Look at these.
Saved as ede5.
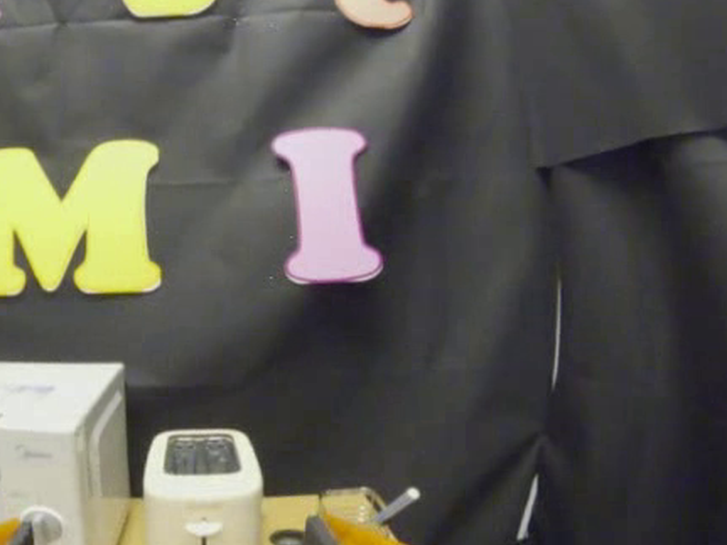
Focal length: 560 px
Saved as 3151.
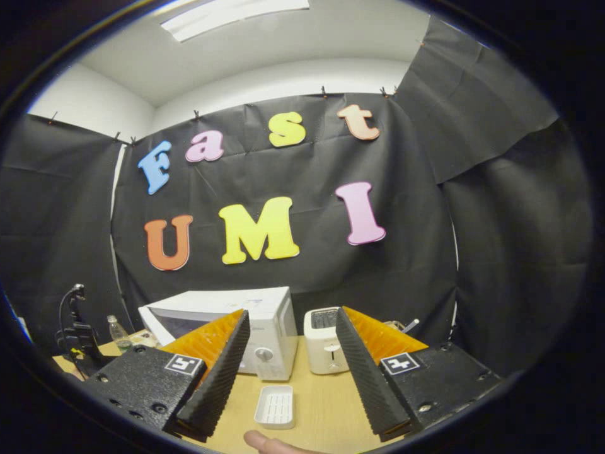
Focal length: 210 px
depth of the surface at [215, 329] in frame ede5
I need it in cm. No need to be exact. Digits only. 87
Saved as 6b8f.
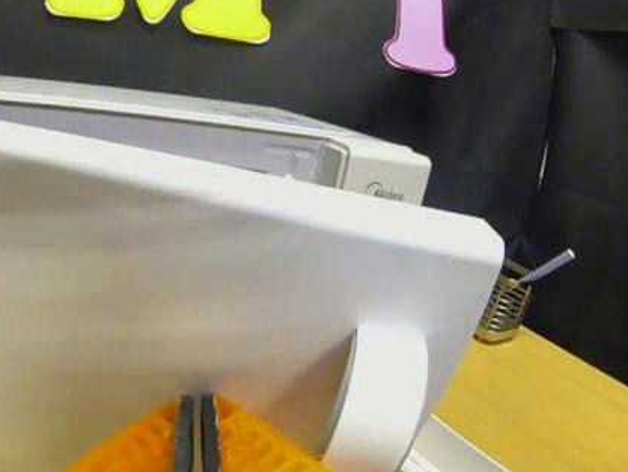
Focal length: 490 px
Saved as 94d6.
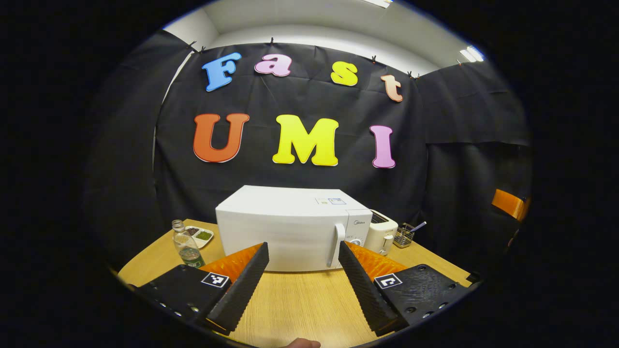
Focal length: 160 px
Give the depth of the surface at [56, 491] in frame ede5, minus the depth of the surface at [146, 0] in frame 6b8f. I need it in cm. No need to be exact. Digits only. -19
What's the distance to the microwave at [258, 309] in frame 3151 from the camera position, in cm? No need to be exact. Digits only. 44
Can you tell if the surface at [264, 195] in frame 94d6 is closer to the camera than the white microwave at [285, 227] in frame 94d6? No
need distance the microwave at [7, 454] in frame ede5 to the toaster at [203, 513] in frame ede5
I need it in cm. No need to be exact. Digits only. 20
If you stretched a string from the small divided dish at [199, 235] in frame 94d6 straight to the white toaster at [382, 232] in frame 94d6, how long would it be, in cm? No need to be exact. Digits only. 69
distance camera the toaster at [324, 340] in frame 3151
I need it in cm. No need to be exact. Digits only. 41
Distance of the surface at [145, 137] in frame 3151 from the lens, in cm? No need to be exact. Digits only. 94
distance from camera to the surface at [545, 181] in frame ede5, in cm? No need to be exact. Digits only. 104
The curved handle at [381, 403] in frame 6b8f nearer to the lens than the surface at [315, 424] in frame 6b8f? Yes
